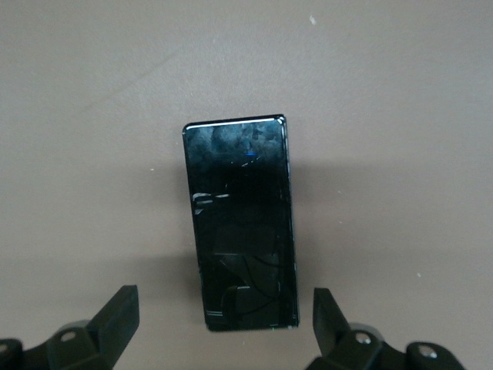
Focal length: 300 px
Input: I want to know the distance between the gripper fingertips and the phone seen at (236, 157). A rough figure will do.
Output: about 3 inches
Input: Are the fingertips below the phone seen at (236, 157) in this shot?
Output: yes
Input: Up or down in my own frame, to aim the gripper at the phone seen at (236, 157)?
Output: up
